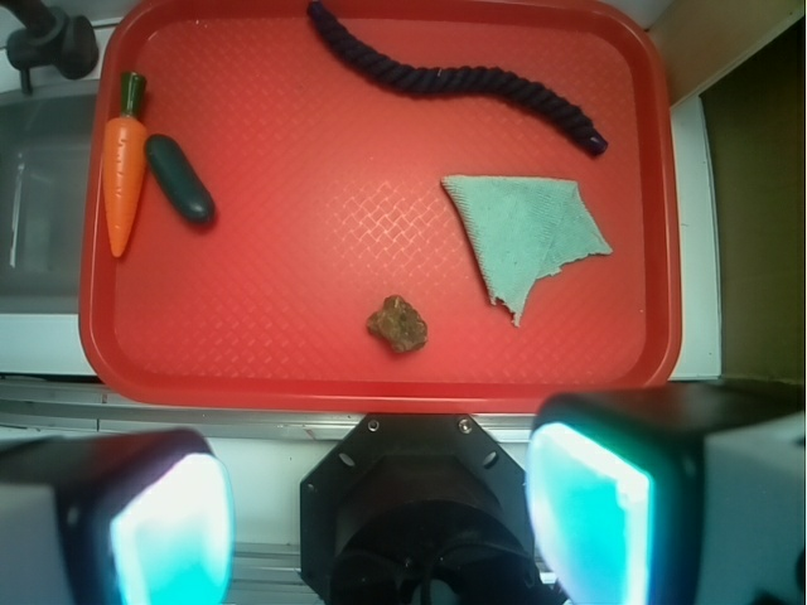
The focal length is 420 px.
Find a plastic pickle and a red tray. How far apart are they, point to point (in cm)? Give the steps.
Plastic pickle: pixel (178, 178), depth ≈ 26.5 cm
Red tray: pixel (278, 342), depth ≈ 27.9 cm
Difference in the image plane ≈ 12.4 cm
Depth difference = 27.9 − 26.5 = 1.4 cm
Total distance = √(difference in the image plane² + depth difference²) = √(12.4² + 1.4²) = 12.5 cm
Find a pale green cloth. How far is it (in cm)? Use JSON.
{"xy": [525, 233], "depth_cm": 28.1}
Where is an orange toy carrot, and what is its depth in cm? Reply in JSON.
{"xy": [121, 170], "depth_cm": 26.5}
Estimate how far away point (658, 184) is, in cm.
28.5
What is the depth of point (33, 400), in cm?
27.7
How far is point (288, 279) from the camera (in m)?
0.282
